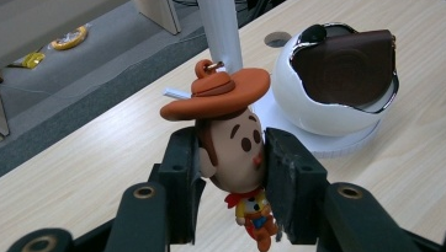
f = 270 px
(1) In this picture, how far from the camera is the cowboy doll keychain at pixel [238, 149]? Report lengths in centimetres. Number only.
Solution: 9.6
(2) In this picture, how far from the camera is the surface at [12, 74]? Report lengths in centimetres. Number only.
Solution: 206.2
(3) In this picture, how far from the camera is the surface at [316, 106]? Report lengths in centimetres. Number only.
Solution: 27.7
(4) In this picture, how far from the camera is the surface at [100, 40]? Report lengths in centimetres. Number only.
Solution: 220.6
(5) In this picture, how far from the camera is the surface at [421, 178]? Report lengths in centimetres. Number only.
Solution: 29.5
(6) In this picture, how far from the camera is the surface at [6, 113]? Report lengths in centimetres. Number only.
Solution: 167.7
